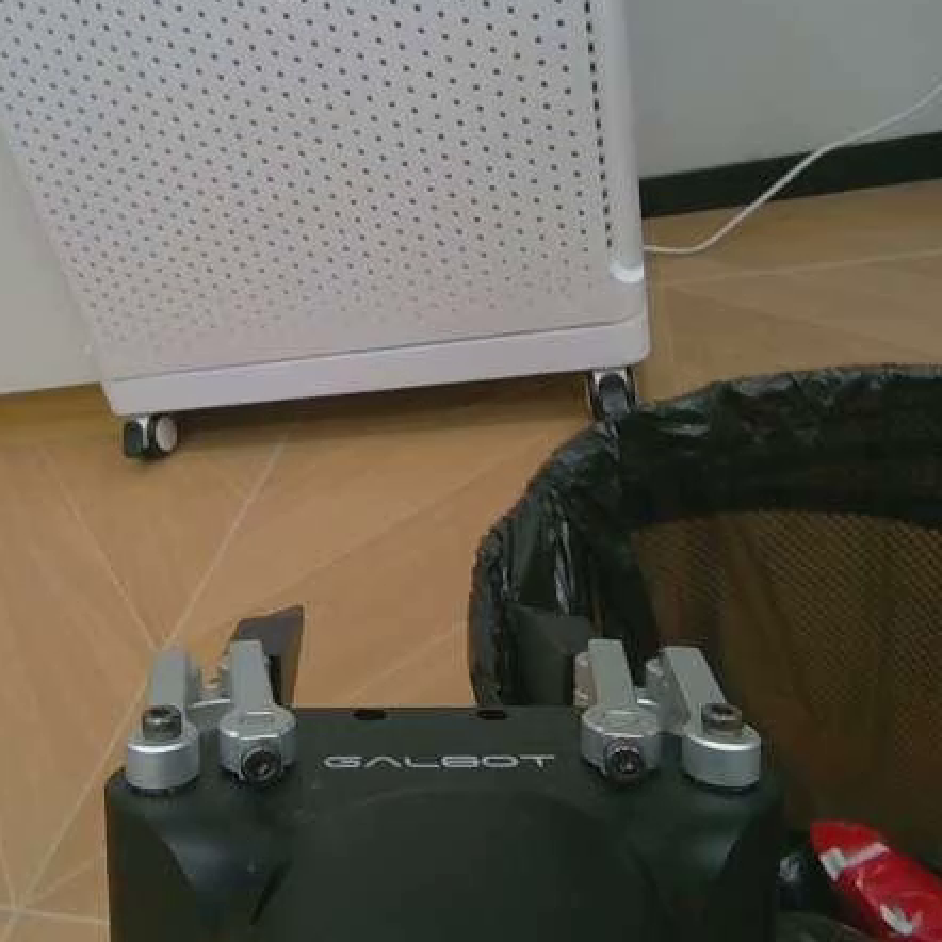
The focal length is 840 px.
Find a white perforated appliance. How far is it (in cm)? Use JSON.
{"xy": [320, 152], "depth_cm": 69.7}
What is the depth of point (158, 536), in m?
0.80
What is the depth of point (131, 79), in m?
0.70
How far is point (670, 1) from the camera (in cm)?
104.1
